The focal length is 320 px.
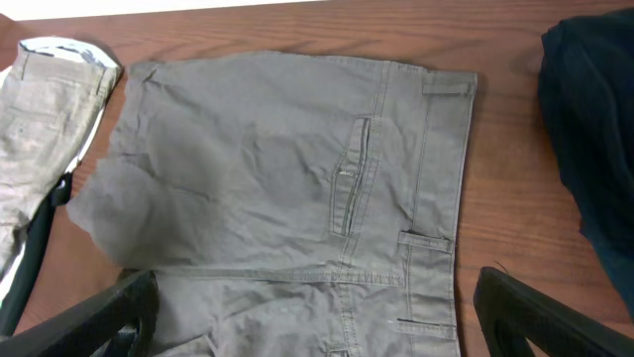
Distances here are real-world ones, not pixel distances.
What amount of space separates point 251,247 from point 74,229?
0.32 meters

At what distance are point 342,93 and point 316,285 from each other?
222 millimetres

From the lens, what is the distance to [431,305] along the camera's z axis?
11.64 inches

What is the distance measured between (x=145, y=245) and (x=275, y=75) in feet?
0.94

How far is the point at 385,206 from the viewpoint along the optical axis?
1.098 feet

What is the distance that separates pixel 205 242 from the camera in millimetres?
402

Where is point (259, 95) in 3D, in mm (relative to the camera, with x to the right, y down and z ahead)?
(-74, -109, 432)

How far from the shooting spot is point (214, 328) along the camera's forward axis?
0.37m

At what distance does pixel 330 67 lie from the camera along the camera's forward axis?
403 mm

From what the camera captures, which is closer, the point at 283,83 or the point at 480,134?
the point at 480,134

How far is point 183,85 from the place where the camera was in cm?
49.0

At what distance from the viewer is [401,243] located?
320 millimetres

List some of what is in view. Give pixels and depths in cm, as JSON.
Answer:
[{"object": "welt pocket", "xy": [353, 188], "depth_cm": 35.2}, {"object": "navy garment", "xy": [594, 149], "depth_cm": 24.5}]

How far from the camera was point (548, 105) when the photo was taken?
287 millimetres

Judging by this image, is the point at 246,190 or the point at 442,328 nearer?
the point at 442,328

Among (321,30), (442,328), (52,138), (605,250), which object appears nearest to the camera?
(605,250)

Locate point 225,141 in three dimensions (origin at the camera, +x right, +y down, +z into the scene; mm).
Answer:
(-119, -48, 433)

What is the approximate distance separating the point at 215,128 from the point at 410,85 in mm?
262
